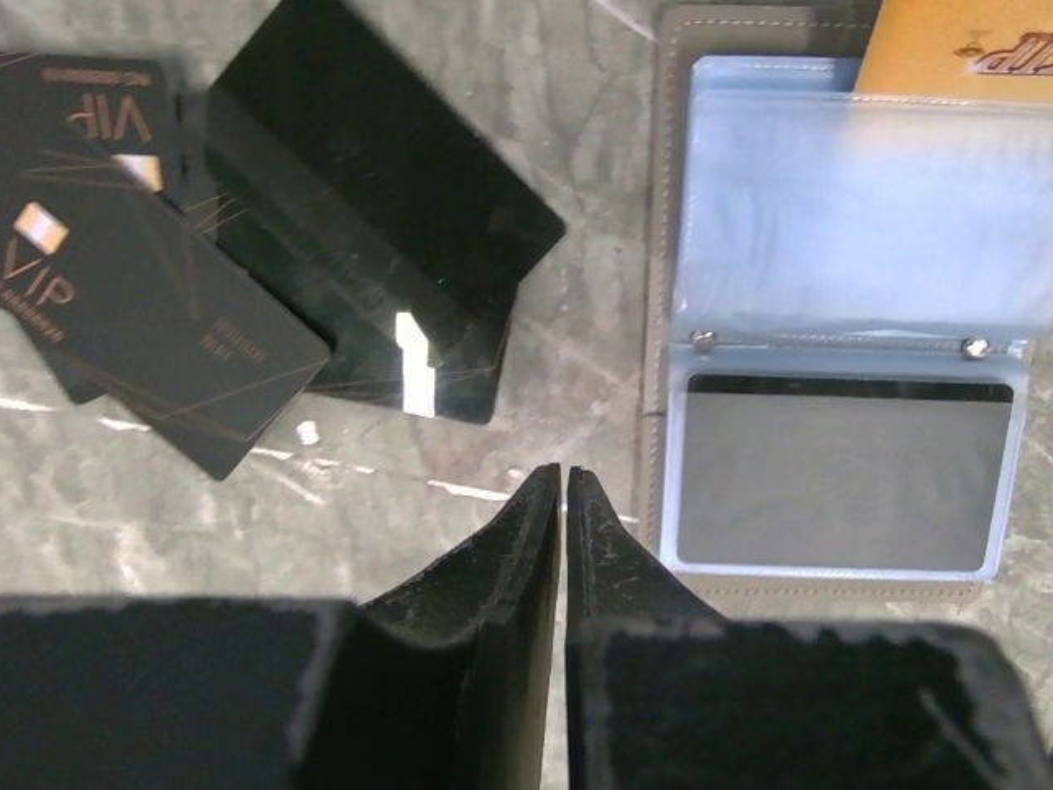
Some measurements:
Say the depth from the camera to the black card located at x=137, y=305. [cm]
Along the camera's viewing axis, the black card located at x=137, y=305 is 18.5 cm out.
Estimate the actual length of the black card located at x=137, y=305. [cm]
In real life, the black card located at x=137, y=305 is about 8.8 cm long.
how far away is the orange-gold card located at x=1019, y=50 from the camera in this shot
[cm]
Along the camera's viewing axis, the orange-gold card located at x=1019, y=50 is 14.1 cm out.
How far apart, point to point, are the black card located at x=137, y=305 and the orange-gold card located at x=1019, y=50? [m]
Going straight from the black card located at x=137, y=305 to the orange-gold card located at x=1019, y=50 covers 0.215 m.
